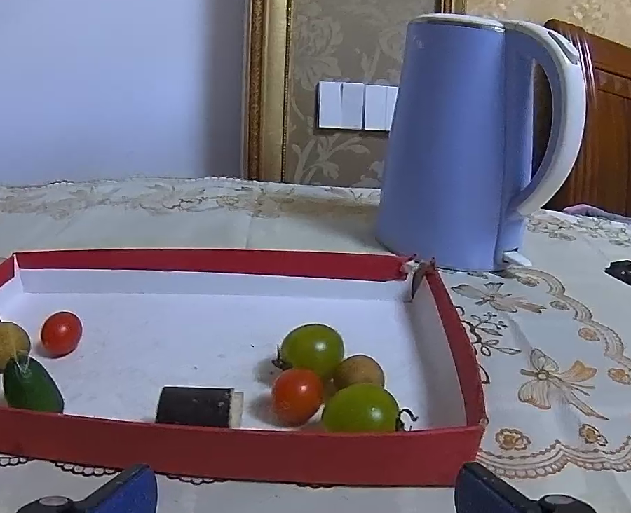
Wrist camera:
Which has the larger distance to the camera, point (532,338) or point (503,430)? Format: JSON
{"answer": "point (532,338)"}
What depth does the camera see point (494,351) at, in mm? Roughly is fine. Format: JSON
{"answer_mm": 329}
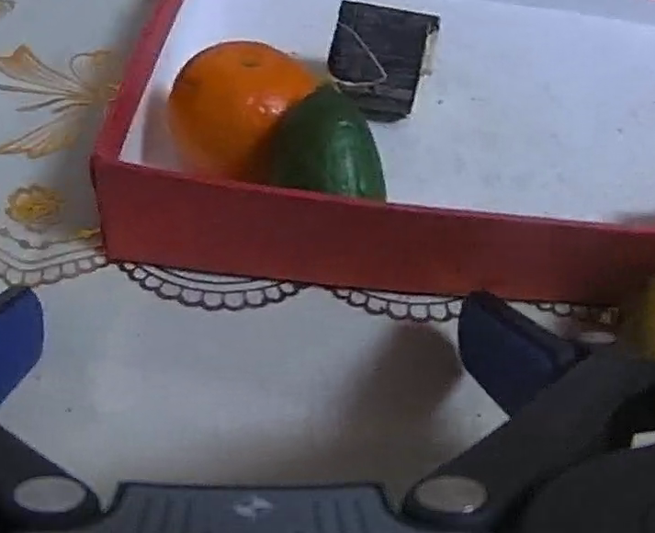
Which has the larger distance to the camera, point (63,39) or point (115,472)? Format: JSON
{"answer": "point (63,39)"}
What depth does the camera see point (352,424) at, in mm? Roughly is fine. Format: JSON
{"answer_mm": 150}
